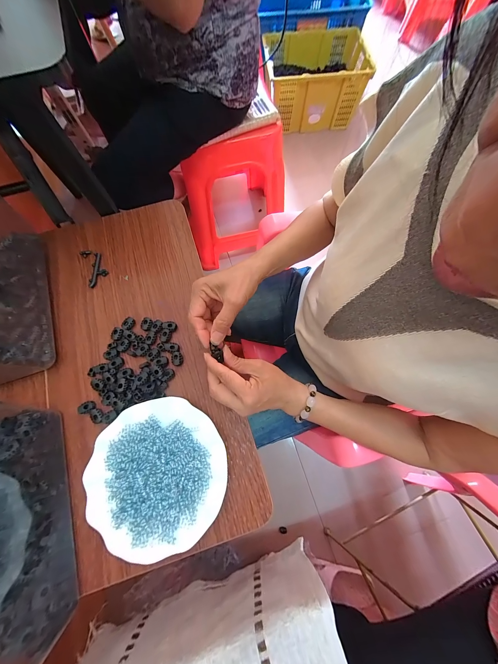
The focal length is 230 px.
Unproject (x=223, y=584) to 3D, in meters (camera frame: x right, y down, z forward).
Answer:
(-0.044, 0.438, 0.406)

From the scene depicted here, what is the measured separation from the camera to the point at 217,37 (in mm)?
417

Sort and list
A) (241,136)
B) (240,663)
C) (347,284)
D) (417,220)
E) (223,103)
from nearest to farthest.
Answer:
(417,220), (347,284), (240,663), (223,103), (241,136)

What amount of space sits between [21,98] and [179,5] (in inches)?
11.64

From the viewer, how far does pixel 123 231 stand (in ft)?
1.480

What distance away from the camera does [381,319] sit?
0.243 m

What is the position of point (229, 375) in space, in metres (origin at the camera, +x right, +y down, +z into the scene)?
(-0.024, 0.054, 0.292)

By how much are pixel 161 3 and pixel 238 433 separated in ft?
2.182

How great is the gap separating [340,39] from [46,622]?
76.07 inches

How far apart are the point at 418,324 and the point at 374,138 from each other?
7.29 inches

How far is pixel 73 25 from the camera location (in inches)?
23.54

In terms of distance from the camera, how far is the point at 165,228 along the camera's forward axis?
455mm

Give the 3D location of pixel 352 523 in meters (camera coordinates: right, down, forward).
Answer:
(0.314, 0.581, 0.711)

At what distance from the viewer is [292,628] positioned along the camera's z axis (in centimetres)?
29.8

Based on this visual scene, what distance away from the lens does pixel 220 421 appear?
0.362m

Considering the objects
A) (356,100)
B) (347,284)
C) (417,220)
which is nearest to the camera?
(417,220)

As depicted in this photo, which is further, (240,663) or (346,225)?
(240,663)

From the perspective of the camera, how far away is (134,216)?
46.0cm

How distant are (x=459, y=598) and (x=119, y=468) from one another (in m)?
0.632

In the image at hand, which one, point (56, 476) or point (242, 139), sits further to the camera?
point (242, 139)

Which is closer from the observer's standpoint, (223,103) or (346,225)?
(346,225)

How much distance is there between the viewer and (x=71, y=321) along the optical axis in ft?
1.309

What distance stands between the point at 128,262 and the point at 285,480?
825 mm
